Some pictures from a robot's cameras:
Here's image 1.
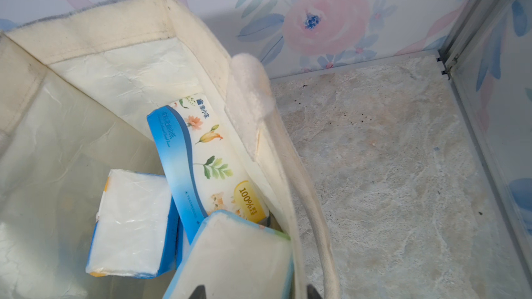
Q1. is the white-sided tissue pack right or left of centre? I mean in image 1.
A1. Left.

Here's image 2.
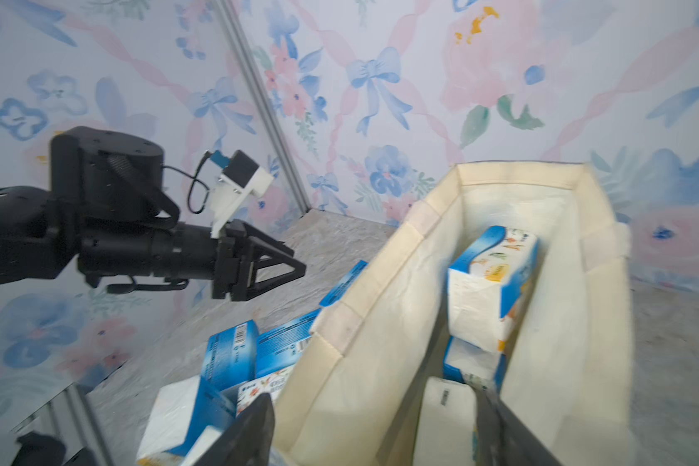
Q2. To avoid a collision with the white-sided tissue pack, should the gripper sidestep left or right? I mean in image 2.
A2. Left.

